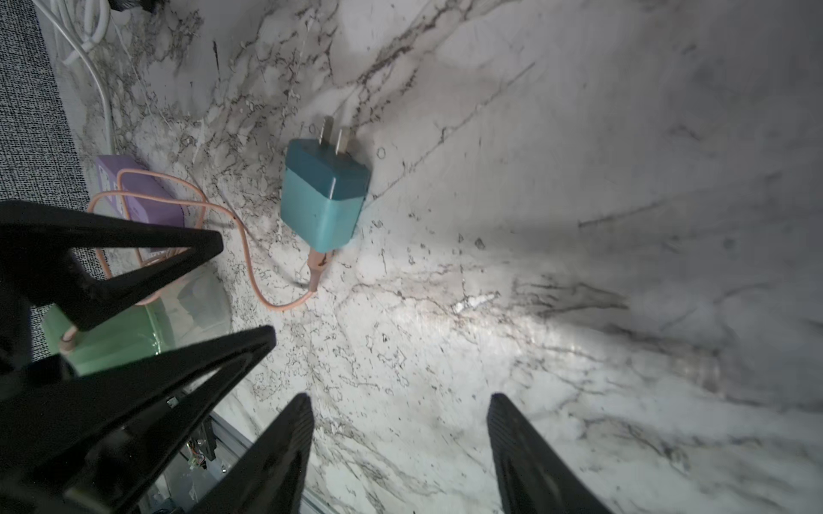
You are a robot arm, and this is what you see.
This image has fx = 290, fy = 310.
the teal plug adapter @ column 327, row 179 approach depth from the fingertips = 0.08 metres
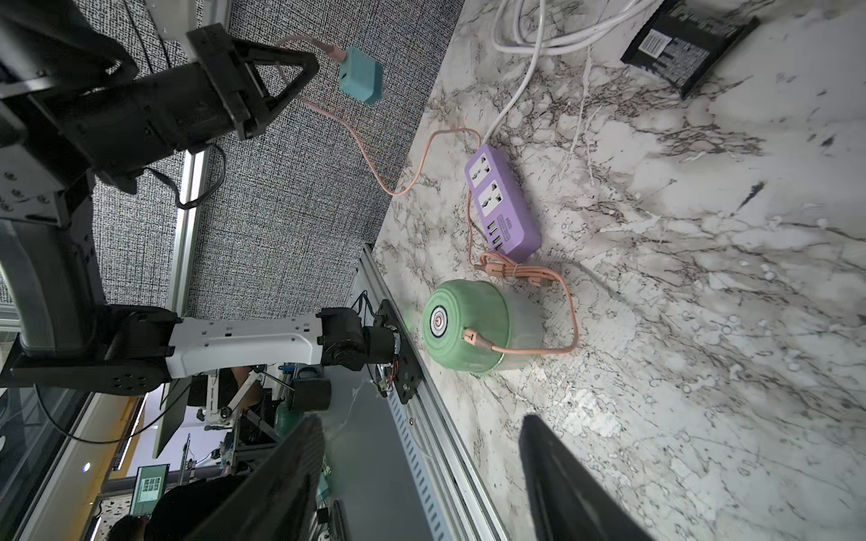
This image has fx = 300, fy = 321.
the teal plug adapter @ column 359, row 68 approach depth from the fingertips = 0.31 metres
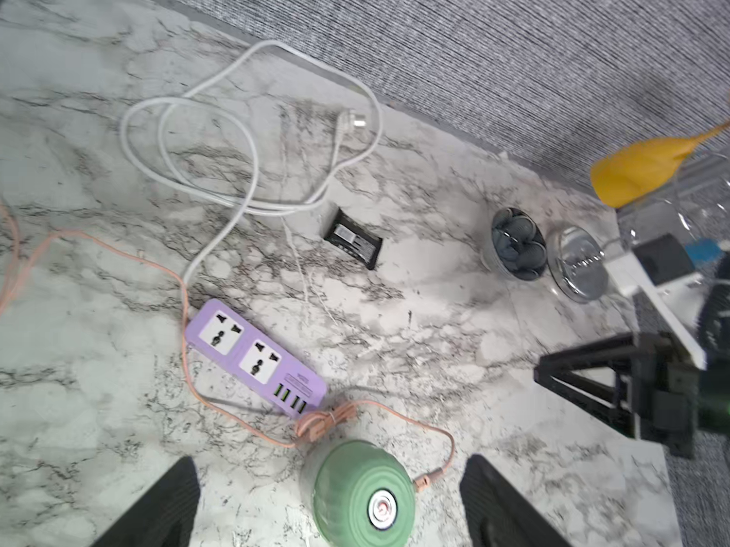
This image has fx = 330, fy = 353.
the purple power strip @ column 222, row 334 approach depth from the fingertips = 0.21 metres
